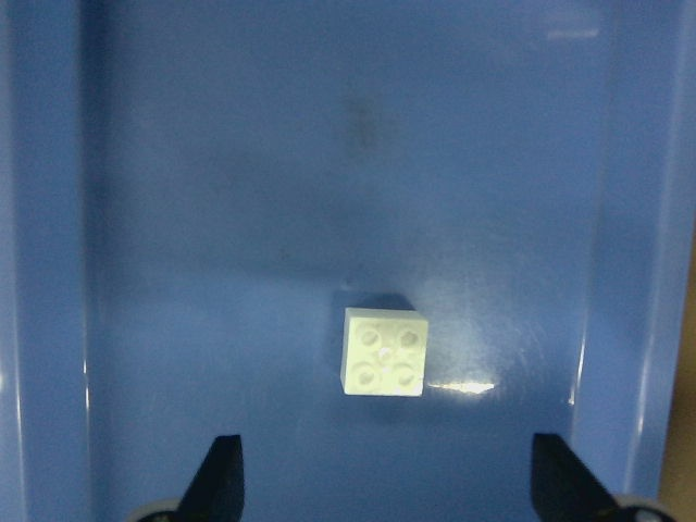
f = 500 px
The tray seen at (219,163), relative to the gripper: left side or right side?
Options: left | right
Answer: left
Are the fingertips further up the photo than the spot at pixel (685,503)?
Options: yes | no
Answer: yes
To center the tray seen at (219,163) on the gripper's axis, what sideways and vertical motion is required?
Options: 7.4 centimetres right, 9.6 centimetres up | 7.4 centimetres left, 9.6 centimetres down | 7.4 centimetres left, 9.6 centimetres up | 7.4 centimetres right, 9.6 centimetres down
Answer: 7.4 centimetres left, 9.6 centimetres up
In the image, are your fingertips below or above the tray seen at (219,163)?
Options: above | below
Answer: below
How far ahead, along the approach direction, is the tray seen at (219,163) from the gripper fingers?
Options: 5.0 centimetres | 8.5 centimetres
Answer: 8.5 centimetres
